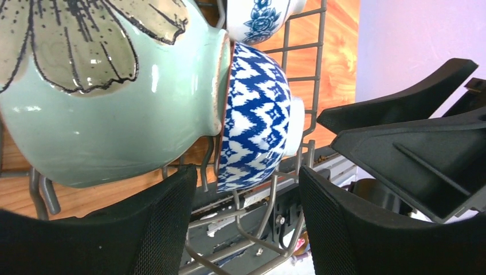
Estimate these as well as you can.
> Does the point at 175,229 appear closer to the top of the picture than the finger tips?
no
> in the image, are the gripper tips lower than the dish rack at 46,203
no
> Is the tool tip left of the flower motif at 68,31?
no
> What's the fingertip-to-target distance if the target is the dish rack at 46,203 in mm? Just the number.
121
